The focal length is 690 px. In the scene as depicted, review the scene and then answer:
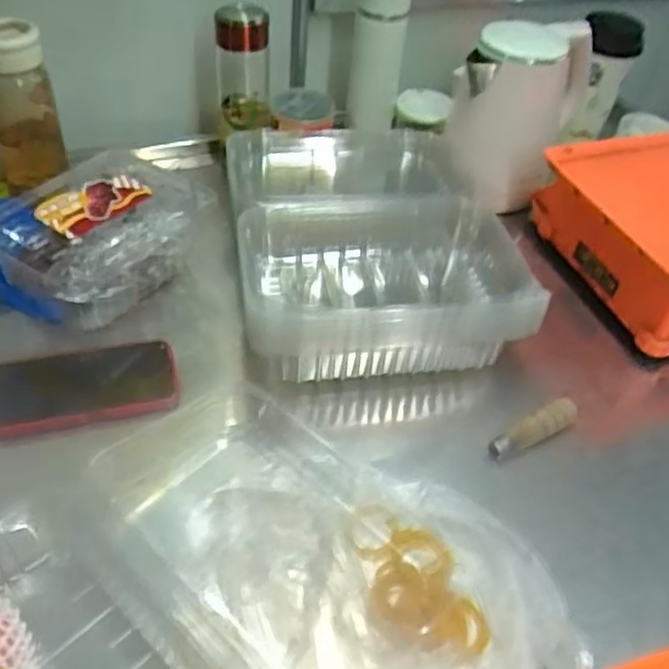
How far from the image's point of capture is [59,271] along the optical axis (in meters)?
0.640

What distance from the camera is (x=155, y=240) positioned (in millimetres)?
675

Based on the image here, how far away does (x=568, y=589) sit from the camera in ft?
1.771

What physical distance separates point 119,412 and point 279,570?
210 millimetres

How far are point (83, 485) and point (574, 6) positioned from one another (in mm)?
943

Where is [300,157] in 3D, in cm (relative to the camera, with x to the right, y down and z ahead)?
(-4.3, -22.3, 87.2)

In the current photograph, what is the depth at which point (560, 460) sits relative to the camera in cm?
63.8

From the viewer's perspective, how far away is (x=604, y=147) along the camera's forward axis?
80.0 centimetres

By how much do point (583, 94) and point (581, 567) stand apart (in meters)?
0.607

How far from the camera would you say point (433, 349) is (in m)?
0.651

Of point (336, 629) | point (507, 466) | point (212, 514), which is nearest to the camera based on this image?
point (336, 629)

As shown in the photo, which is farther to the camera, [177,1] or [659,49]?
[659,49]

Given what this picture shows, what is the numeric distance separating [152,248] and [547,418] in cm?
40.4

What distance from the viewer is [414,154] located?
0.884 meters

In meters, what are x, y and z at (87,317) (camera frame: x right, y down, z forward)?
(-0.257, -0.018, 0.719)

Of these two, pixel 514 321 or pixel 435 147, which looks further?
pixel 435 147

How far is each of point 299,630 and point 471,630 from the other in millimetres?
126

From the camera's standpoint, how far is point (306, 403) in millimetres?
677

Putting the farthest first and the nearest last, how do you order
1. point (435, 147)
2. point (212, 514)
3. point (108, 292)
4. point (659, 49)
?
point (659, 49)
point (435, 147)
point (108, 292)
point (212, 514)

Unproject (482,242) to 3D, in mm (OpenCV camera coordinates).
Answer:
(162, -100, 757)

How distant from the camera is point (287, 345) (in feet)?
1.983

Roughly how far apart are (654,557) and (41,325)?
626 mm
